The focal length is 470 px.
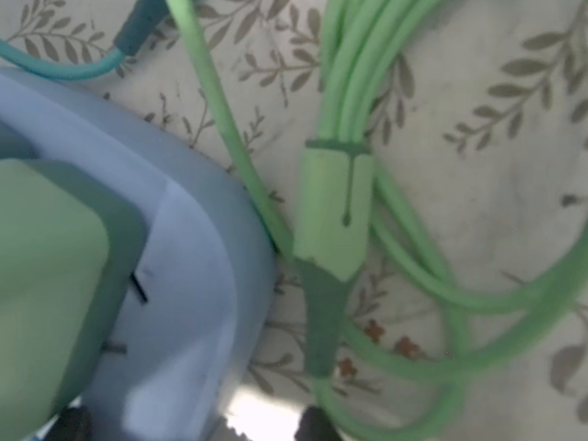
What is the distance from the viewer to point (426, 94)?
0.100m

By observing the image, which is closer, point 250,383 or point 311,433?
point 311,433

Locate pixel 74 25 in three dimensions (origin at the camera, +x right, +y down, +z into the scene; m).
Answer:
(-0.060, -0.050, 0.115)

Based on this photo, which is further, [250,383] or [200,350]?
[250,383]

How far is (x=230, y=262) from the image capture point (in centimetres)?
8.4

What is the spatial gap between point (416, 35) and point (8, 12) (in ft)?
0.364

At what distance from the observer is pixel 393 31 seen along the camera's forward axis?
0.090 meters

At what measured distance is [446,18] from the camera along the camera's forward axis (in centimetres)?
9.7

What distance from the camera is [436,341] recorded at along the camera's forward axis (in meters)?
0.107

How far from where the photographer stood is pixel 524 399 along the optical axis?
10.5 cm

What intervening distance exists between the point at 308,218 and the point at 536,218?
0.139 feet

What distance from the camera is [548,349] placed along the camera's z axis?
0.337ft

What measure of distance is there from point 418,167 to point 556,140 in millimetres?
23

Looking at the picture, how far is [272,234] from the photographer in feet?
0.350

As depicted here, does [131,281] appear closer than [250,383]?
Yes

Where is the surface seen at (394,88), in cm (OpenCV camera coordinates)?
(1.9, -2.6, 10.1)

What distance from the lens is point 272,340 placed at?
115 mm

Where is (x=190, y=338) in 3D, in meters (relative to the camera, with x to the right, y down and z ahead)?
(-0.019, 0.020, 0.086)

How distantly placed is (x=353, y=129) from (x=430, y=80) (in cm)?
2.0

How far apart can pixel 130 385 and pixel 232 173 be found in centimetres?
4.9
